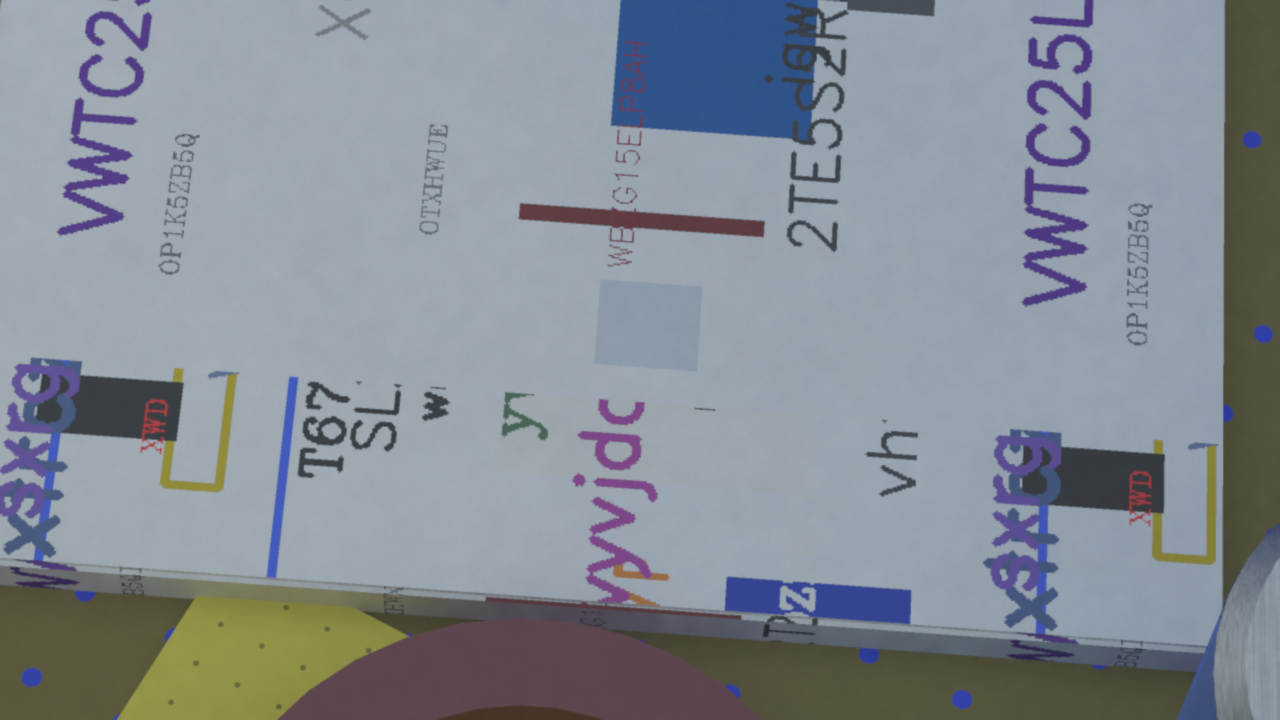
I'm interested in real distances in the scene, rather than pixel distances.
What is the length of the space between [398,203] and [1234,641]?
203 millimetres

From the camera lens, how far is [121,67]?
0.76 metres

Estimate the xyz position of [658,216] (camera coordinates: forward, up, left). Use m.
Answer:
(0.748, 0.026, -0.003)

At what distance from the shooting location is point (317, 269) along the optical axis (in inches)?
29.17

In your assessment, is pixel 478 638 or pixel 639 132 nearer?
pixel 478 638

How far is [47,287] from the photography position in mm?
738

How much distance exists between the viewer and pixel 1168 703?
0.72 m

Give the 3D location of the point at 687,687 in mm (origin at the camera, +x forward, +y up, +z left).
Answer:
(691, -54, -8)

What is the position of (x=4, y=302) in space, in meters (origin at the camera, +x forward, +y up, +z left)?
(0.736, 0.010, 0.112)

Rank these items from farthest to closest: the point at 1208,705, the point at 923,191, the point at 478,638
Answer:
1. the point at 923,191
2. the point at 478,638
3. the point at 1208,705

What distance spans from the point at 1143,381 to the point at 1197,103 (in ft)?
0.19

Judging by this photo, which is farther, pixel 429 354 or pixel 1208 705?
pixel 429 354

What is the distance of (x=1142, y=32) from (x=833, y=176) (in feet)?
0.21

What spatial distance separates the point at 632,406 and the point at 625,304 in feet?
0.07

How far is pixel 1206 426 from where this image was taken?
733 millimetres

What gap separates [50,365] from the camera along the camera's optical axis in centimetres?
73.1

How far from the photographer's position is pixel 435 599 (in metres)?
0.72

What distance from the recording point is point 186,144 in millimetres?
751

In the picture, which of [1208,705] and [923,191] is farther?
[923,191]

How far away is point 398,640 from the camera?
2.360 feet

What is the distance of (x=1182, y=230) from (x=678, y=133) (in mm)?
92

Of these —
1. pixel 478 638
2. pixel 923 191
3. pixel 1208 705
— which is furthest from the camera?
pixel 923 191

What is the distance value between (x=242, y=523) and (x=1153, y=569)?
0.514 ft
